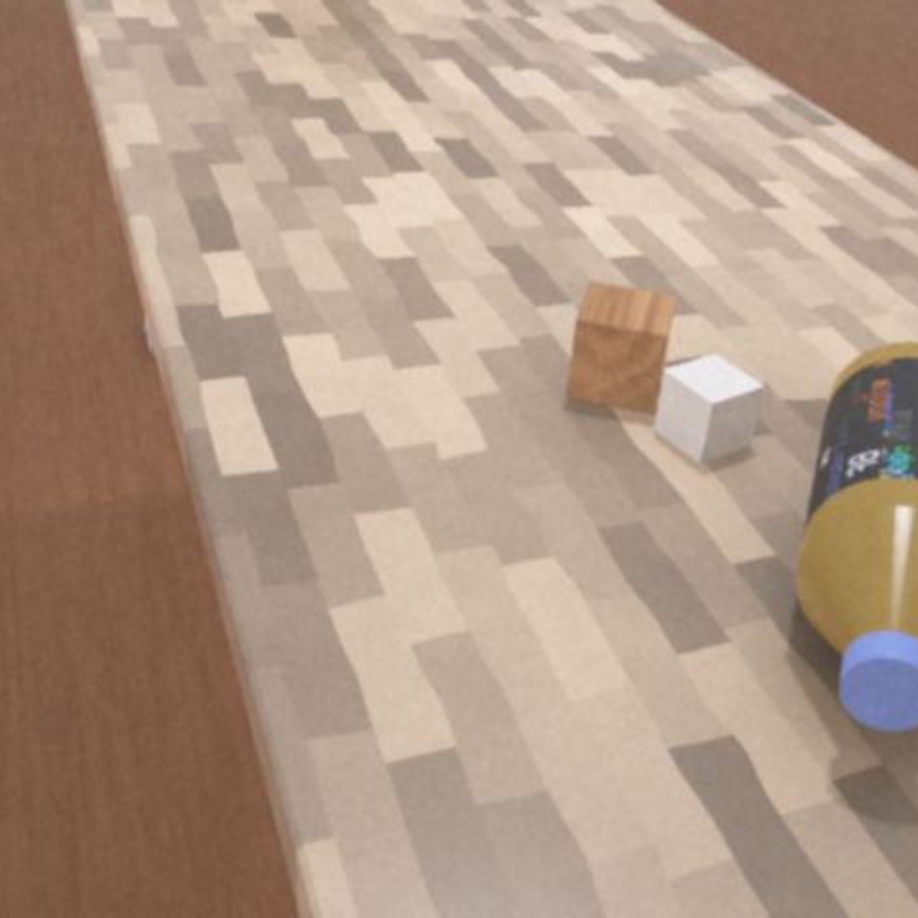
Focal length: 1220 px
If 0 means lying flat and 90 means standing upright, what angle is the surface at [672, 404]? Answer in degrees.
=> 90
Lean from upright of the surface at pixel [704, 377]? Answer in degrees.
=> 90
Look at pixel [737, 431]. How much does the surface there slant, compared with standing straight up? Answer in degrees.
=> 0
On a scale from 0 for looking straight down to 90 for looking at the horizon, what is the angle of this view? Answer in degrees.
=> 56
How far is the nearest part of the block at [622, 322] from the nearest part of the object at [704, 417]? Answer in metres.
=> 0.009
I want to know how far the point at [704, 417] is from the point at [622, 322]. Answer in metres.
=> 0.061
